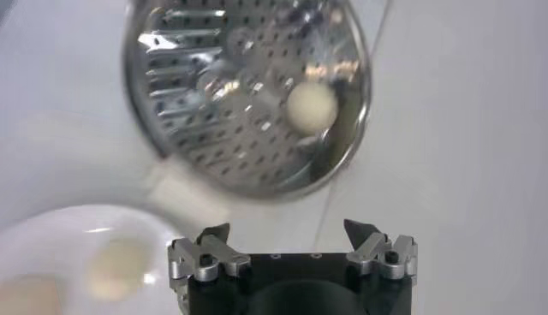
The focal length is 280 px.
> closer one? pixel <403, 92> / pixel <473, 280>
pixel <473, 280>
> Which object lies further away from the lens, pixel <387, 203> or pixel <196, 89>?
pixel <387, 203>
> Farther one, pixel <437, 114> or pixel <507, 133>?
pixel <437, 114>
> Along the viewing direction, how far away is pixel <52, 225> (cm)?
36.4 centimetres
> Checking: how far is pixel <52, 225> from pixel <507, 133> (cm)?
64.1 centimetres
